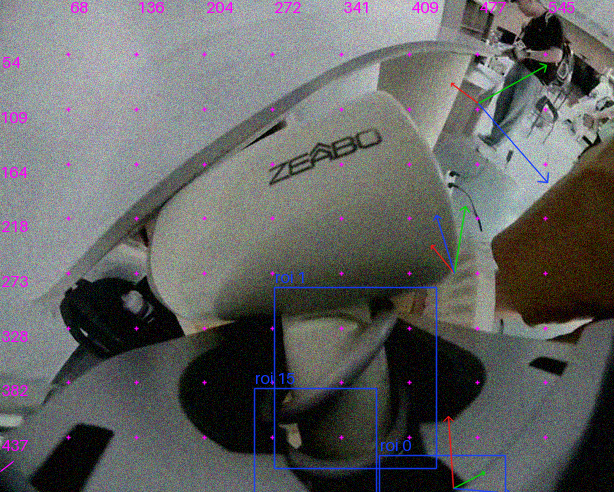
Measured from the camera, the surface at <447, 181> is 68 cm away.
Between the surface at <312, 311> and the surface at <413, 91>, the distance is 54 cm.
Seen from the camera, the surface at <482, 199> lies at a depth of 64 cm.
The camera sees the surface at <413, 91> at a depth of 32 cm.
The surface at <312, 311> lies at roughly 7 cm from the camera.
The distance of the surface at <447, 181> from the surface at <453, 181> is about 4 cm.
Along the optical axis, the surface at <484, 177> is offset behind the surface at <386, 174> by 64 cm.
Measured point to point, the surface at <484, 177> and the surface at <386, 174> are 116 cm apart.
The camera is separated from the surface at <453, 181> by 68 cm.
